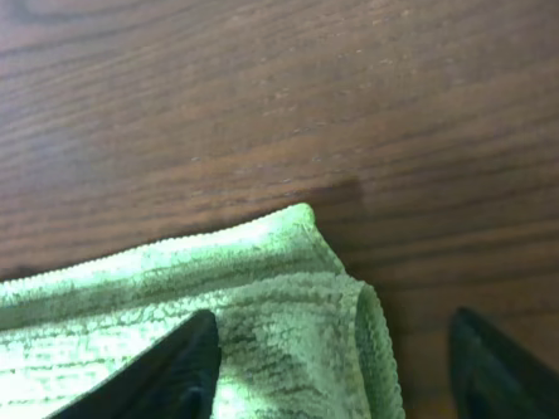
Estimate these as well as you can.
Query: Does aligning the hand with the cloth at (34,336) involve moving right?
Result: Nope
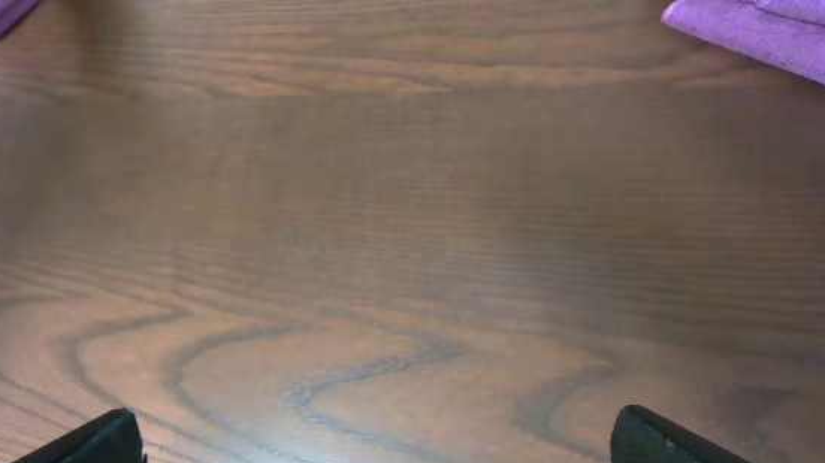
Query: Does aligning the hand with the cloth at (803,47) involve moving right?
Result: Yep
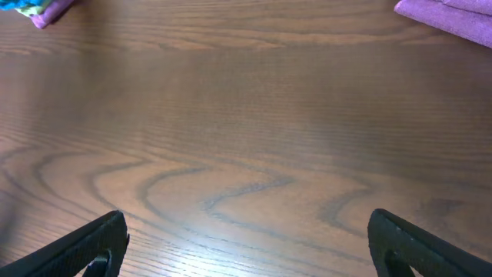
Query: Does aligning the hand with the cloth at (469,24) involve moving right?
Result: Yep
